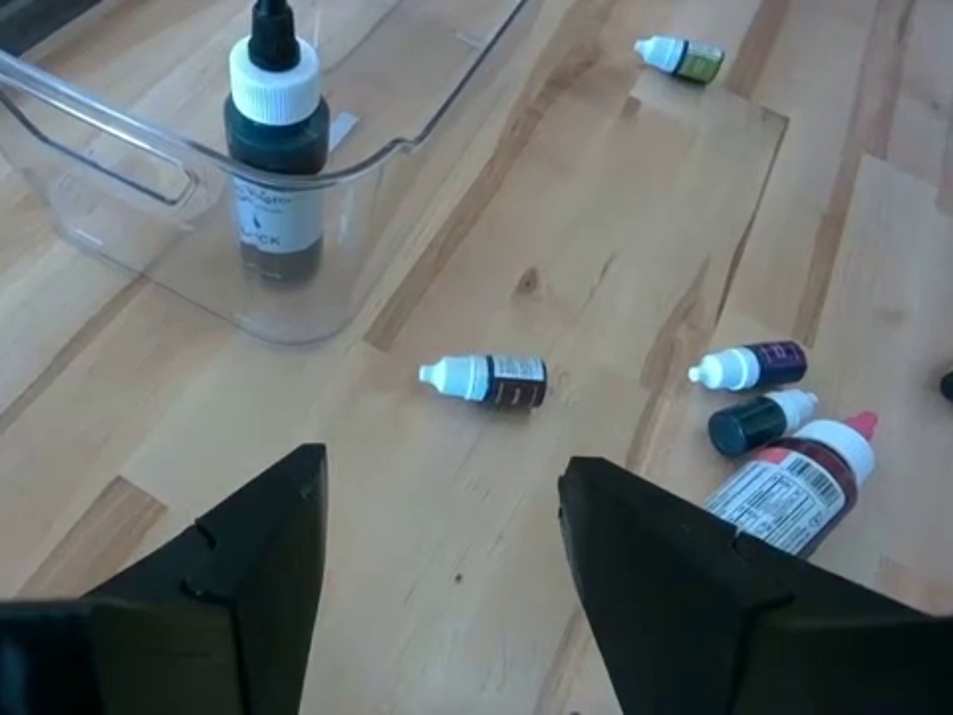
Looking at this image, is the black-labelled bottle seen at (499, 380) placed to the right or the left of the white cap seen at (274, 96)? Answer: right
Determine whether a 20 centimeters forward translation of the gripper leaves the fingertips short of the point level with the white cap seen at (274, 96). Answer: no
